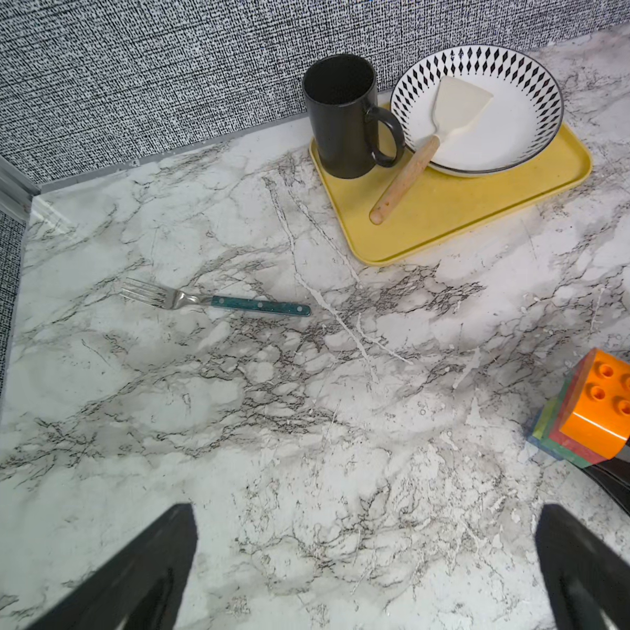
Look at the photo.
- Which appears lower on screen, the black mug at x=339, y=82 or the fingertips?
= the fingertips
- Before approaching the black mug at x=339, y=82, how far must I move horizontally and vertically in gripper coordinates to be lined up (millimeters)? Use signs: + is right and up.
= (-23, 136)
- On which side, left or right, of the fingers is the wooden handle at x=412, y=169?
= right
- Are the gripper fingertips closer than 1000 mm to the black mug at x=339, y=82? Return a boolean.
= true
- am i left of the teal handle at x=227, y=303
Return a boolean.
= false
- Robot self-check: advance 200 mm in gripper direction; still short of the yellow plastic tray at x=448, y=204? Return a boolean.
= true
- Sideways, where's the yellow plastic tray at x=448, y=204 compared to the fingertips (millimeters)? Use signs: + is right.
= 105
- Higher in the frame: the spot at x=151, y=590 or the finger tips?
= the finger tips
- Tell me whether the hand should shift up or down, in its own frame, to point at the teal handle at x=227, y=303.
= down
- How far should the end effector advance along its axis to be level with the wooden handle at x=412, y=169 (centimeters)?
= 30
